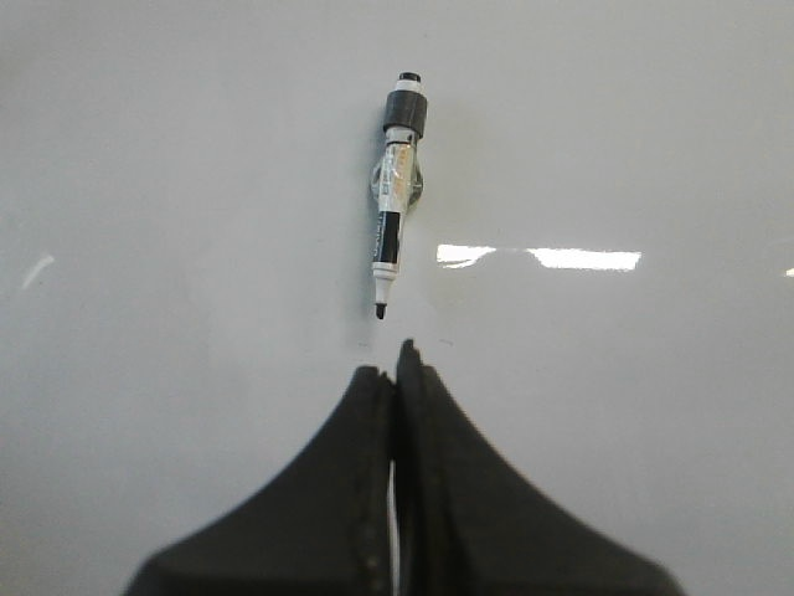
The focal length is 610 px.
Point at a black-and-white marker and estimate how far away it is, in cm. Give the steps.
Pixel: (395, 174)
Edges: (390, 289), (403, 73)
Apparent span = √((403 − 390)² + (289 − 73)²) = 216 px
Real span ≈ 12.1 cm
Depth = focal length × real span / apparent span = 610 × 12.1 / 216 = 34.2 cm
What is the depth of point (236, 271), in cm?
35.6
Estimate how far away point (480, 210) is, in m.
0.359
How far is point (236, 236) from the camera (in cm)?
35.7
